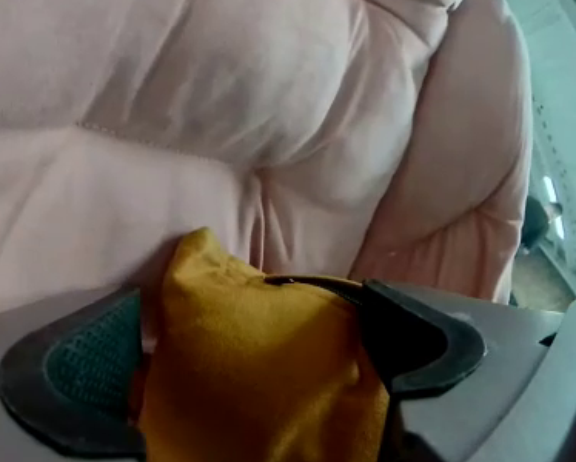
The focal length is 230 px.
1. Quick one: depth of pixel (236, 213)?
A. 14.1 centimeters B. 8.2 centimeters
A. 14.1 centimeters
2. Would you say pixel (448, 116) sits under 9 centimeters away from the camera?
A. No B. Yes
A. No
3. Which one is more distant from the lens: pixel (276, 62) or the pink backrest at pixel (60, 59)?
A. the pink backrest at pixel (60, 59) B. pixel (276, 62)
B. pixel (276, 62)
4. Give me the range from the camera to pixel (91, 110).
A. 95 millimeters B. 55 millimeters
B. 55 millimeters
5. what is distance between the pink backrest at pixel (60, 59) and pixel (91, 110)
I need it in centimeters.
2.4 centimeters
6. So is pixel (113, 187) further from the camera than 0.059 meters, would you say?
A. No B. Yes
B. Yes
